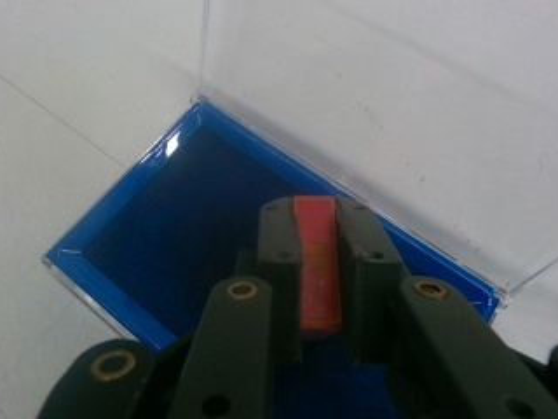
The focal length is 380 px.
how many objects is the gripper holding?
Just one

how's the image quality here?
Dim, grainy and a bit soft

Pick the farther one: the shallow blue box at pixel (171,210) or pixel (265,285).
shallow blue box at pixel (171,210)

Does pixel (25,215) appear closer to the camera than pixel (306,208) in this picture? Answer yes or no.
No.

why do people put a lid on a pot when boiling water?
The lid traps heat, so the water boils faster.

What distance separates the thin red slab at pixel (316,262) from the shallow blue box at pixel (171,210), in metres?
0.066

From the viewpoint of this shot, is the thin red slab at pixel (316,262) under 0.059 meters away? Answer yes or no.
No.

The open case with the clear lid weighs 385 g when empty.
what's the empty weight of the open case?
It weighs 385 g when empty.

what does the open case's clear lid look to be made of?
Clear plastic

